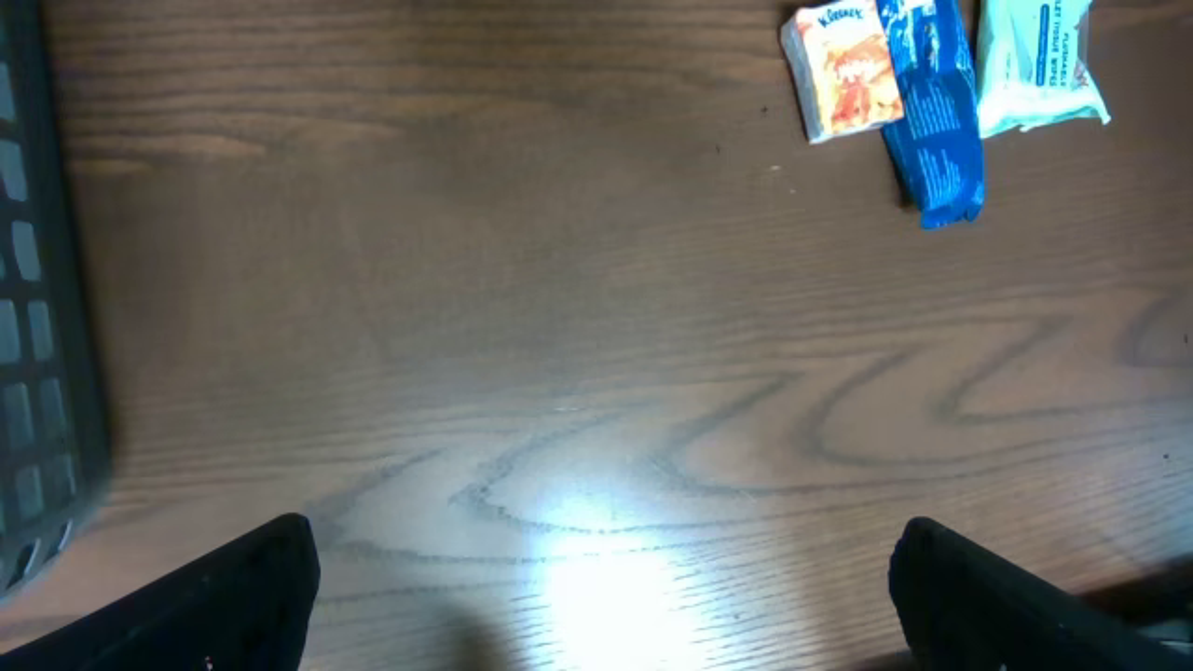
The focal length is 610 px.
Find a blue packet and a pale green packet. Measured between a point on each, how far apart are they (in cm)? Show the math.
Blue packet: pixel (934, 142), depth ≈ 35.3 cm
Pale green packet: pixel (1037, 90), depth ≈ 37.2 cm
Offset in the image plane ≈ 8.4 cm
Depth offset = 37.2 − 35.3 = 1.9 cm
Straight-line distance = √(offset in the image plane² + depth offset²) = √(8.4² + 1.9²) = 8.6 cm
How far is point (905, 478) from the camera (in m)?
0.388
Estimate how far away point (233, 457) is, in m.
0.335
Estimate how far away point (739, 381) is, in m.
0.372
